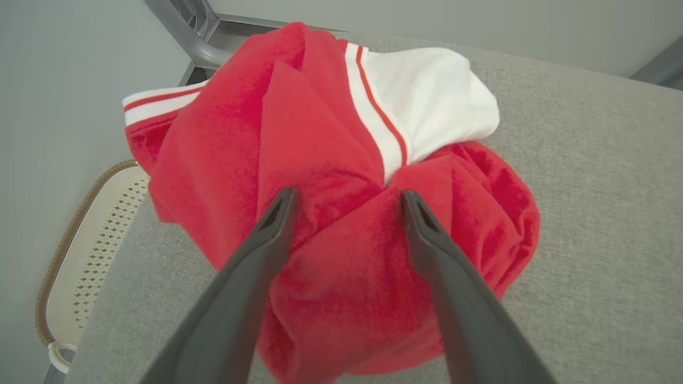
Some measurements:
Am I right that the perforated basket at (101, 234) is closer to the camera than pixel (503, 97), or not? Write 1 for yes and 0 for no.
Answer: 0
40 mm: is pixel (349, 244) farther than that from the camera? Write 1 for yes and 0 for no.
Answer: 1
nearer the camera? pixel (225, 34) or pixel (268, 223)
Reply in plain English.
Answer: Closer: pixel (268, 223)
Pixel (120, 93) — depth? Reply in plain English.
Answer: Close to 460 mm.
